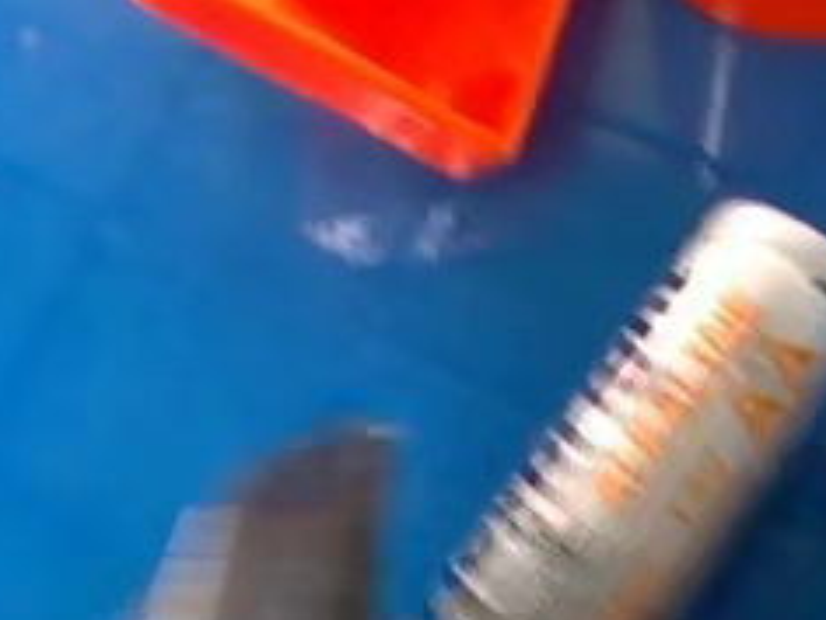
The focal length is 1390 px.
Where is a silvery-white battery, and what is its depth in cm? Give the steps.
Location: (600, 544)
Edges: (532, 458), (703, 574)
Size in pixels = √((703 − 532)² + (574 − 458)²) = 207 px
Physical size ≈ 1.6 cm
Distance = focal length × physical size / size in pixels = 1390 × 1.6 / 207 = 10.7 cm
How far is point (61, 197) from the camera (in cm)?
13.8
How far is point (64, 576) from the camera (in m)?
0.127
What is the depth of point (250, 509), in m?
0.086
